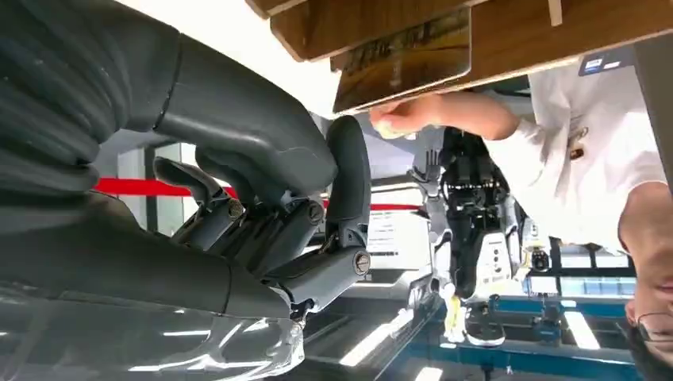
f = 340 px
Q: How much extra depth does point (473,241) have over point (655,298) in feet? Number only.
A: 4.4
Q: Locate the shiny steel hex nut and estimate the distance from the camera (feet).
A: Not found
